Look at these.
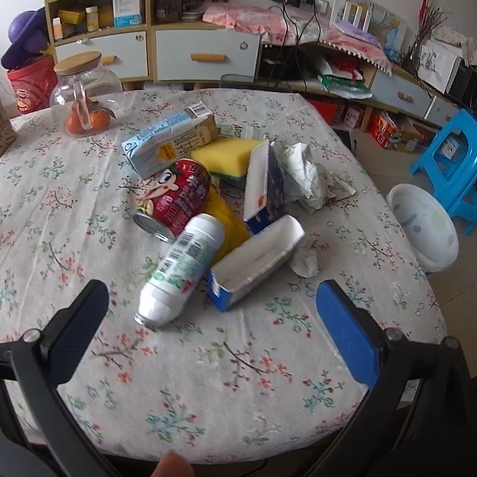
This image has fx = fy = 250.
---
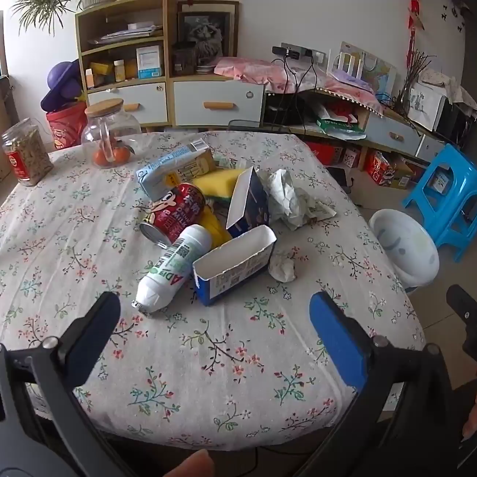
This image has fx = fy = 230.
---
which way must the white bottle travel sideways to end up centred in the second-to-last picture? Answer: right
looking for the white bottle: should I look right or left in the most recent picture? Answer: left
